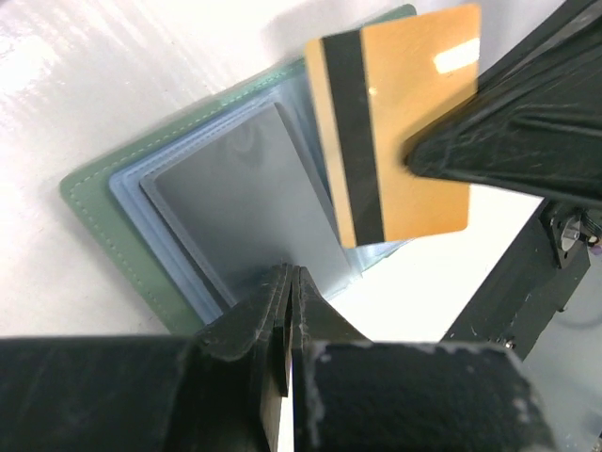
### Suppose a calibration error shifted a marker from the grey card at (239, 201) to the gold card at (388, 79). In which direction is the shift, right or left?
right

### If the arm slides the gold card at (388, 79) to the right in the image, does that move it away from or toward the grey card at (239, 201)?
away from

